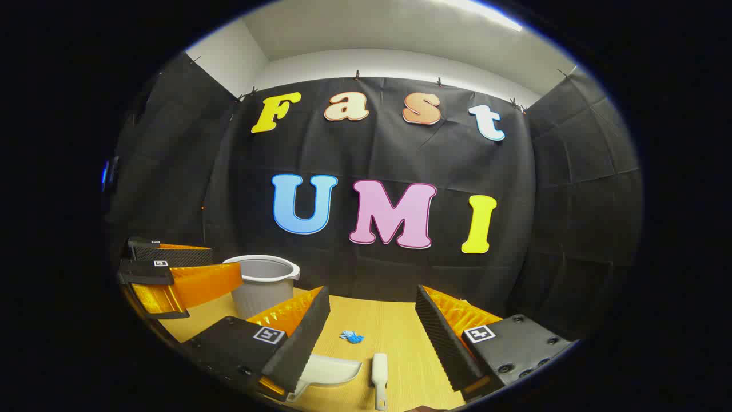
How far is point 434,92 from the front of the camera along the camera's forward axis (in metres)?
0.745

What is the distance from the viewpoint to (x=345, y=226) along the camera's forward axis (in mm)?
746

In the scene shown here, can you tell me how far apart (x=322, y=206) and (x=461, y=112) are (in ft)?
2.902

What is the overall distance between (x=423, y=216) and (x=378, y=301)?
1.559 ft

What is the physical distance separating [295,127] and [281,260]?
0.696 m

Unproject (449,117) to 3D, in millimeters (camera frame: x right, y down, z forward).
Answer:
(409, -529, 736)

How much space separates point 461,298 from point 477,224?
0.421m

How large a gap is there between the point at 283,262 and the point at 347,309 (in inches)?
13.73

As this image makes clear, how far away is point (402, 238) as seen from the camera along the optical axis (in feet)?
2.399

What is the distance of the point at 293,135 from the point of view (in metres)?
0.768

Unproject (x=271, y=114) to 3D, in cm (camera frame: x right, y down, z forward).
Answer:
(-52.7, -60.5, 77.9)

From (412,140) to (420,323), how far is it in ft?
2.807

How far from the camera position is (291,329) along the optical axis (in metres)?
0.073

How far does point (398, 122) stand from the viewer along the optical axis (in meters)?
0.746

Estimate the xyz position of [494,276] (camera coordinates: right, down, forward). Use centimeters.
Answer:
(64.8, 37.7, 70.6)

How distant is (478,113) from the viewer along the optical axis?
0.727 meters

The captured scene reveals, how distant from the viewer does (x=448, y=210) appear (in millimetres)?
726

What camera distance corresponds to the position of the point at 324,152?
0.758 metres
